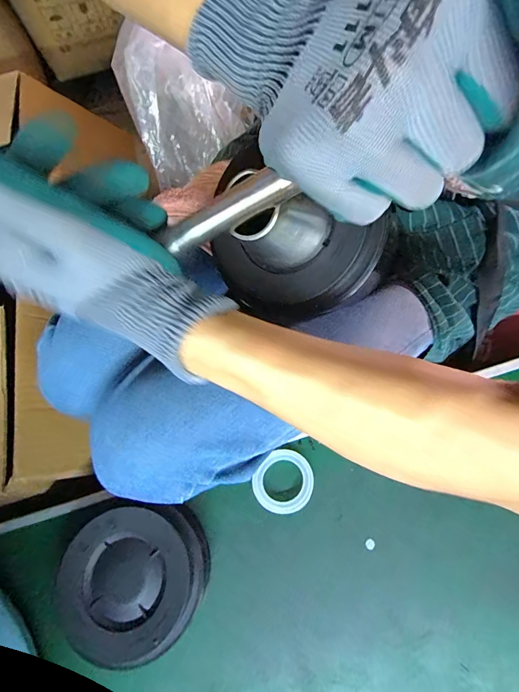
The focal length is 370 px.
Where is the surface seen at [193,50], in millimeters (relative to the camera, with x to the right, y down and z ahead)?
(-32, -143, 177)

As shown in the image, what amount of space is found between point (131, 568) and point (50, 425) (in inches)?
6.43

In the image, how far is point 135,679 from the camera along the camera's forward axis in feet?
1.036

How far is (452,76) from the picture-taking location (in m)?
0.123

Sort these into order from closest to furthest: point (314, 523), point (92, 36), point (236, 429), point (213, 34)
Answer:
point (213, 34), point (236, 429), point (314, 523), point (92, 36)

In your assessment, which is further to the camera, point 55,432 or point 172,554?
point 55,432

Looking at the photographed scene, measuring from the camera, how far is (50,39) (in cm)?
130.9

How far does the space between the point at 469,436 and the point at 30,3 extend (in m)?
1.788

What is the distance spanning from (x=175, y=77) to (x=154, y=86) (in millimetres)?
36

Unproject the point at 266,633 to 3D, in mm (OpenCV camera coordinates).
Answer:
(6, 249, 326)

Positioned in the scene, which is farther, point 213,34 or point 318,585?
point 318,585

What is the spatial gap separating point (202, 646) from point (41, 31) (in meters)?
1.814

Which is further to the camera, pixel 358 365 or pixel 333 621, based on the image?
pixel 333 621

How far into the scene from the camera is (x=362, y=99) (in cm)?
12.0

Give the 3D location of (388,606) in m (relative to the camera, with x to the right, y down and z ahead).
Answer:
(0.112, 0.225, 0.324)

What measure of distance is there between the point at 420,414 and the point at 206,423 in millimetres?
140

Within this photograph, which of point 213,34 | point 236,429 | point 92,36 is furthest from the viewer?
point 92,36

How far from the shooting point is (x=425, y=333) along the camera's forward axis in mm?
331

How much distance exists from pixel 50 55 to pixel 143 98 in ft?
4.158

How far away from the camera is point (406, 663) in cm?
31.0

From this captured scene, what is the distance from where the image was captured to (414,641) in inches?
12.34

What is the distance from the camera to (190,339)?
0.640 feet

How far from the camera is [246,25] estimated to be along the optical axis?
0.530 ft
